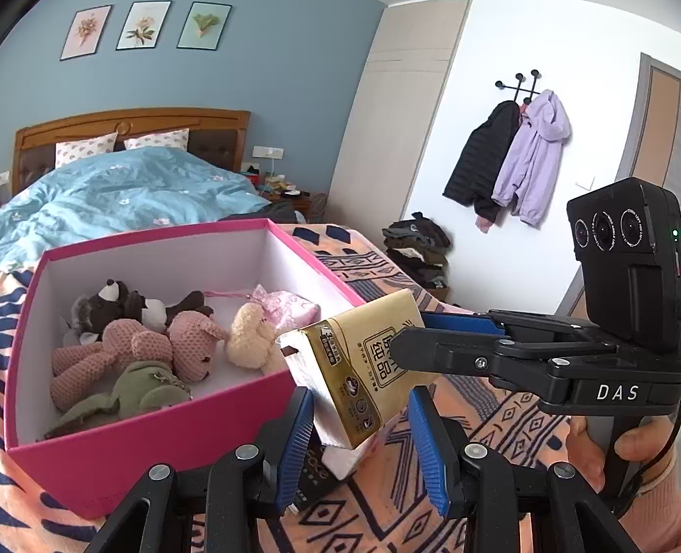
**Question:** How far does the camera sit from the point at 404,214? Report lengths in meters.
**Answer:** 1.945 m

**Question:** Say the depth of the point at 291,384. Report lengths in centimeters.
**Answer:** 18.0 cm

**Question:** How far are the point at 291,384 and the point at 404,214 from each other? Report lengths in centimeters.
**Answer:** 188.3 cm

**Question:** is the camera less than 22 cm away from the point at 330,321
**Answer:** yes

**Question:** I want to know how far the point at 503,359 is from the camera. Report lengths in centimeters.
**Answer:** 9.9 cm

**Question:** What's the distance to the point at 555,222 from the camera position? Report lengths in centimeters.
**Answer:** 117.2 cm

